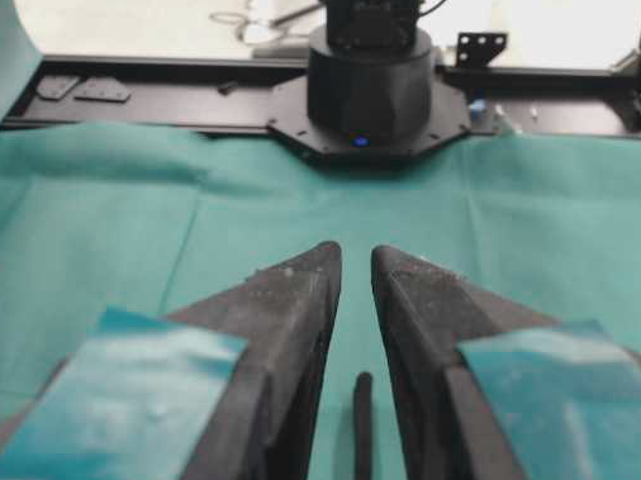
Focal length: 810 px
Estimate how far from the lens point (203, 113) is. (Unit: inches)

34 in.

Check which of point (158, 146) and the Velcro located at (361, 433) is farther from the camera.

Point (158, 146).

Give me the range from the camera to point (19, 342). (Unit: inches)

23 in.

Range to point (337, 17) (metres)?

0.73 m.

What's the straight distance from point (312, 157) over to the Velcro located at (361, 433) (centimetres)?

35 cm.

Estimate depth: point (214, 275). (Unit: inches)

26 in.

